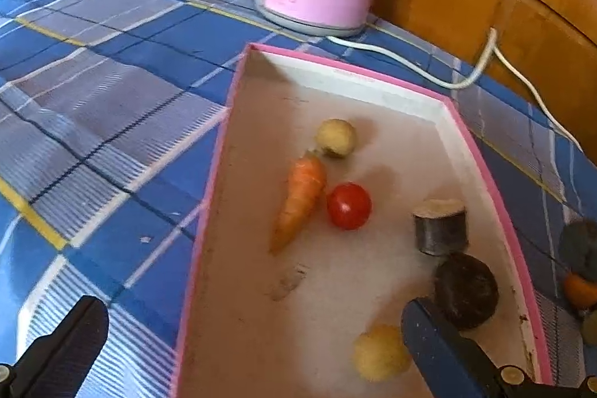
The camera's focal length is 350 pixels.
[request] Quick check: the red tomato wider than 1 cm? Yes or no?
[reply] Yes.
